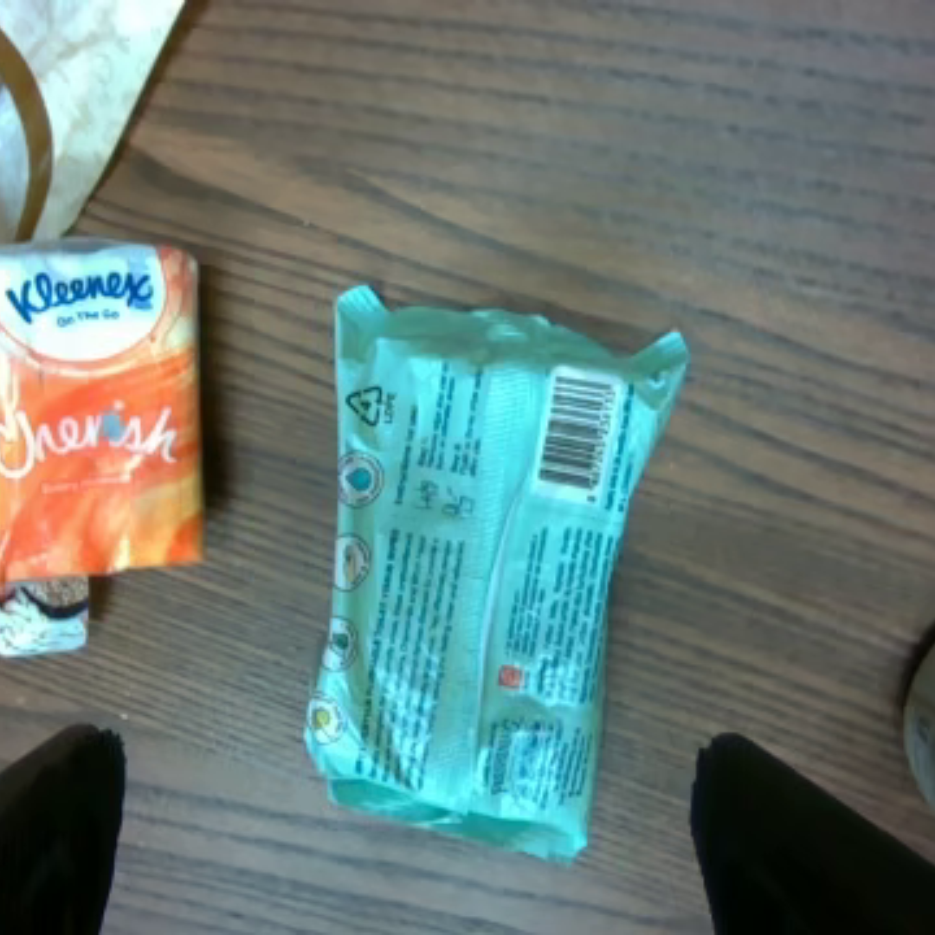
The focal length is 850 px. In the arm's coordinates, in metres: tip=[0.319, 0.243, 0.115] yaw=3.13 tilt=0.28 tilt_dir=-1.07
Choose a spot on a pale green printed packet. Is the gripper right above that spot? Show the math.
Pale green printed packet: at (505, 419)
Going straight down, the gripper lands at: (477, 541)
Gap right in the picture ≈ 0.006 m
Gap up in the picture ≈ 0.027 m
Picture right, in the arm's axes = (cos(yaw), sin(yaw)) = (cos(3.13), sin(3.13)) = (-1.000, 0.012)
Picture up, in the arm's axes = (-sin(yaw), cos(yaw)) = (-0.012, -1.000)
Move = gap right · picture right + gap up · picture up = 0.006 · (-1.000, 0.012) + 0.027 · (-0.012, -1.000) = (-0.006, -0.027) m
Target = tip + move = (0.319, 0.243) + (-0.006, -0.027) = (0.313, 0.216) m
Distance to move = √((-0.006)² + (-0.027)²) = 0.028 m
Lined up (within 0.02 m)? 0.028 ≥ 0.02, so no
